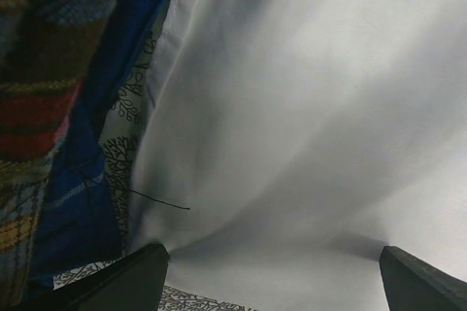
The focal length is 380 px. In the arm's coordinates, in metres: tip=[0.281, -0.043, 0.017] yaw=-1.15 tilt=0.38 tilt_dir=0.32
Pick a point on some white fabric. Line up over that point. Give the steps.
White fabric: pixel (410, 110)
Going straight down, the gripper lands at: (272, 251)
Offset right in the picture ~ 0.046 m
Offset up in the picture ~ 0.055 m
Picture right, in the arm's axes = (cos(yaw), sin(yaw)) = (cos(-1.15), sin(-1.15)) = (0.408, -0.913)
Picture up, in the arm's axes = (-sin(yaw), cos(yaw)) = (0.913, 0.408)
Move = offset right * picture right + offset up * picture up = 0.046 * (0.408, -0.913) + 0.055 * (0.913, 0.408) = (0.069, -0.020) m
Target = tip + move = (0.281, -0.043) + (0.069, -0.020) = (0.350, -0.063) m
Distance to move = sqrt(0.069**2 + (-0.020)**2) = 0.072 m
Lined up to begin with (within 0.02 m)? 0.072 >= 0.02, so no
